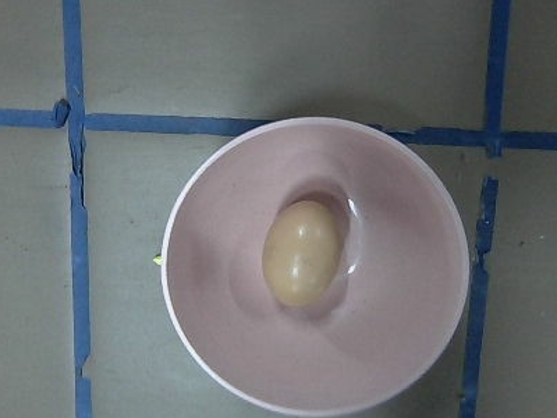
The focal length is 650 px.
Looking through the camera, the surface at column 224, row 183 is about 34.1 cm away.
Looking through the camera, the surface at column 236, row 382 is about 31.5 cm away.
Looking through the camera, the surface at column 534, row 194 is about 36.5 cm away.
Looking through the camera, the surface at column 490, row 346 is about 38.5 cm away.
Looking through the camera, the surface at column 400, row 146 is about 29.6 cm away.
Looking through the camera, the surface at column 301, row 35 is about 35.6 cm away.
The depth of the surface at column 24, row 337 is 40.1 cm.
